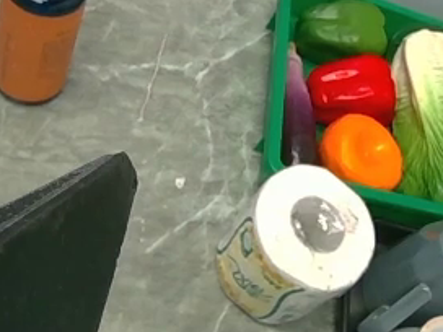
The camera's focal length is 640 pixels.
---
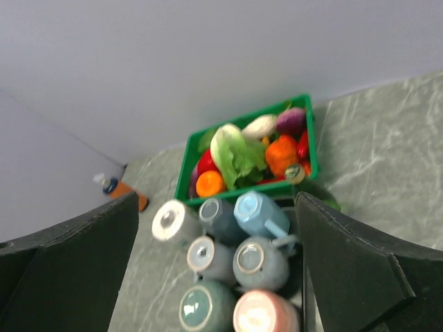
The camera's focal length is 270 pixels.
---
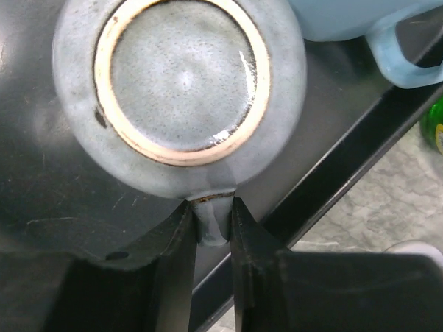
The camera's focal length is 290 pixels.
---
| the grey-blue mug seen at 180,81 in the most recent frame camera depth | 0.091 m |
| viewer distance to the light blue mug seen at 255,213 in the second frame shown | 0.490 m |
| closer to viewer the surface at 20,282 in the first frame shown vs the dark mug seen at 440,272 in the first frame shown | The surface at 20,282 in the first frame shown |
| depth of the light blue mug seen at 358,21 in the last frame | 0.120 m |
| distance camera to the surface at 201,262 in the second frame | 0.519 m |
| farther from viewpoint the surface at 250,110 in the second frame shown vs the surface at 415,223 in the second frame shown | The surface at 250,110 in the second frame shown |
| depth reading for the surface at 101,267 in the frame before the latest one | 0.104 m |
